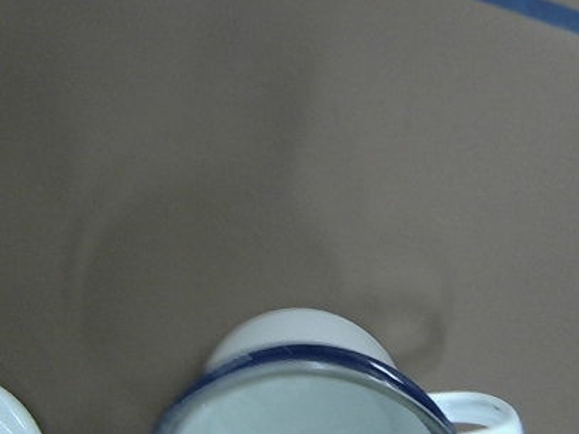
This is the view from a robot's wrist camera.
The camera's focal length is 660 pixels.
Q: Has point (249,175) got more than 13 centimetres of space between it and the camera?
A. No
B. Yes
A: B. Yes
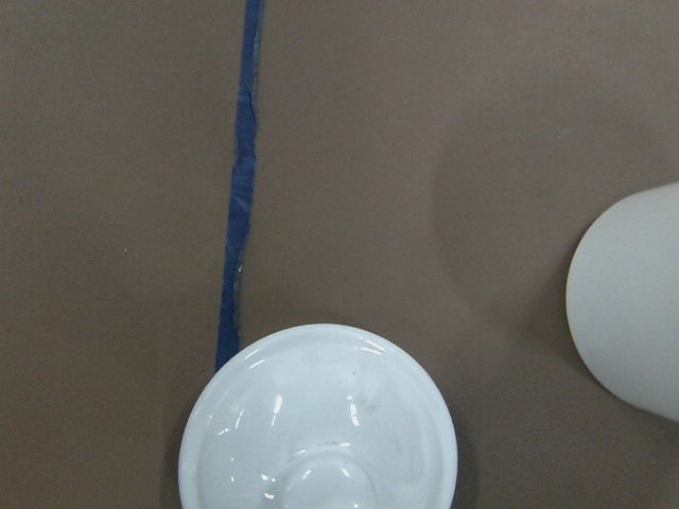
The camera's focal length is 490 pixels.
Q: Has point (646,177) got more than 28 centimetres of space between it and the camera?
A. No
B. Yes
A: A. No
